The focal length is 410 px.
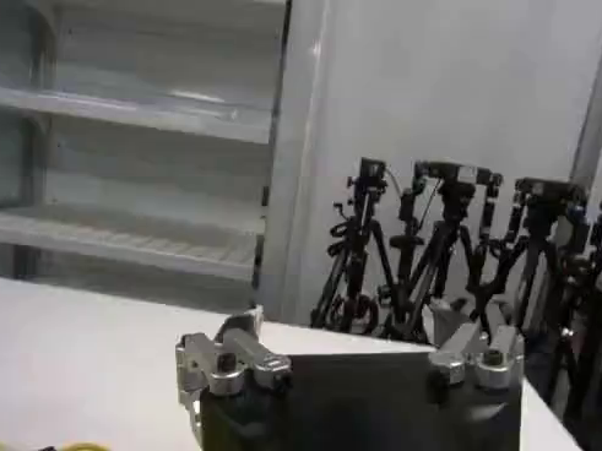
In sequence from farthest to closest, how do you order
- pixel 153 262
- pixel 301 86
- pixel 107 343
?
1. pixel 301 86
2. pixel 153 262
3. pixel 107 343

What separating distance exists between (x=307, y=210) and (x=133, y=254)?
0.651 metres

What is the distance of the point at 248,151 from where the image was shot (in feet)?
4.594

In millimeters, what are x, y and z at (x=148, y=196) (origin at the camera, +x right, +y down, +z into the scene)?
(-528, -100, 1473)

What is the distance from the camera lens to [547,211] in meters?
1.115

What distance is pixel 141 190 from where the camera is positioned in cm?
147.4

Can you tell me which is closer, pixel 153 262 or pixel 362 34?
pixel 153 262

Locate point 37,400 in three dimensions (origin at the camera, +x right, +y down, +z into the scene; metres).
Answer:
(-0.251, 0.167, 0.405)

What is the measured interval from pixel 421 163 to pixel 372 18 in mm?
657

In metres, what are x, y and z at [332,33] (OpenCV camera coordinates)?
(0.116, -0.686, 1.458)

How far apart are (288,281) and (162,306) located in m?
0.933

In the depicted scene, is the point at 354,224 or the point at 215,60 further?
the point at 215,60

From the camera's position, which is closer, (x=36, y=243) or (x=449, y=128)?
(x=36, y=243)

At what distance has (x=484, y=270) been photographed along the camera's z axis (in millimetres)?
1403

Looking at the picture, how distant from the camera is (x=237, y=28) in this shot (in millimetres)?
1380

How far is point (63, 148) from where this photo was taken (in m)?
1.496

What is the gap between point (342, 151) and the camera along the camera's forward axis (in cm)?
152.9

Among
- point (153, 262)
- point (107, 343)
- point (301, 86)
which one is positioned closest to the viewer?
point (107, 343)

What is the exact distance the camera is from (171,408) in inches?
16.14

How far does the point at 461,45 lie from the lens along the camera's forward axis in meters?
1.439

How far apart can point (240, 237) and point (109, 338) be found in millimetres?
845

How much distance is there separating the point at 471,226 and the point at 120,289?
1.283 metres

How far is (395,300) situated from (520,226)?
522 millimetres
